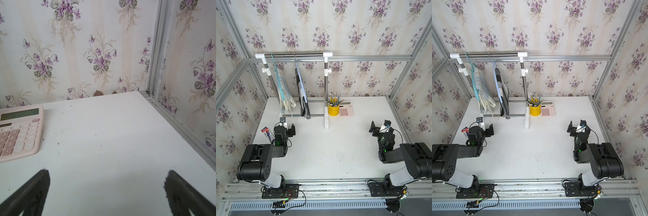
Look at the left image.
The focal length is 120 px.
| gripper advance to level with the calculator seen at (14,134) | 17.3 cm |
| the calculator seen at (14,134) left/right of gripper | Left |
